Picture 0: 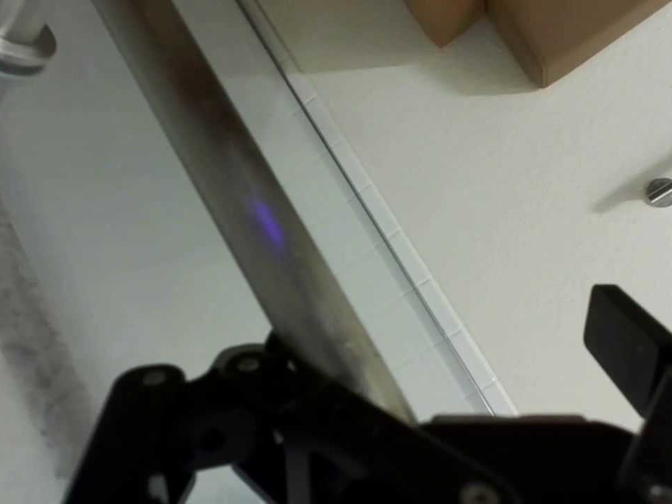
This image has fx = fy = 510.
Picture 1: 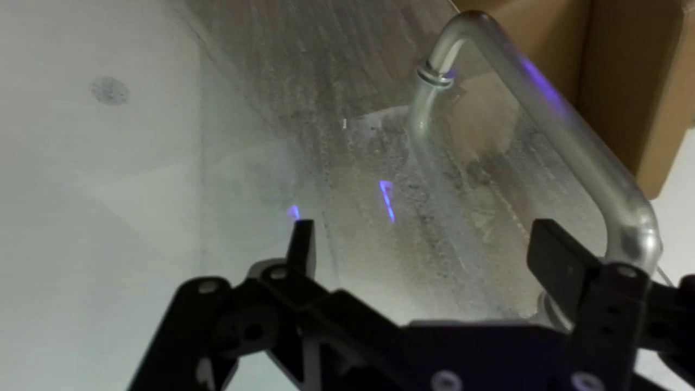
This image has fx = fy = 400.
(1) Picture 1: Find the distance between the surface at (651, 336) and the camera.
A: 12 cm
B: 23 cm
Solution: A
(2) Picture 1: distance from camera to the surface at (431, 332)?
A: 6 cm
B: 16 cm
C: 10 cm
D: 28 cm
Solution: C
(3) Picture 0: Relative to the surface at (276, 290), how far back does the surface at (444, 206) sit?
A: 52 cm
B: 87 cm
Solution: B
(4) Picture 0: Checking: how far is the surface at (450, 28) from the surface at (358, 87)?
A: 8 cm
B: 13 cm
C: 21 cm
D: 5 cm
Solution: C
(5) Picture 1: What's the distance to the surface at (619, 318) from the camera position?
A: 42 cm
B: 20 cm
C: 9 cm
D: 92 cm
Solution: C
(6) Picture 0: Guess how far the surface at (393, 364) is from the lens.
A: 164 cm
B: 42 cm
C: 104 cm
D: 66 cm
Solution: C
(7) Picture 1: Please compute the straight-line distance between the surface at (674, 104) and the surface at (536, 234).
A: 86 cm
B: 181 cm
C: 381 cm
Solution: A
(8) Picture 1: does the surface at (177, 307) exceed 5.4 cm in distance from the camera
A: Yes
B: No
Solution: A
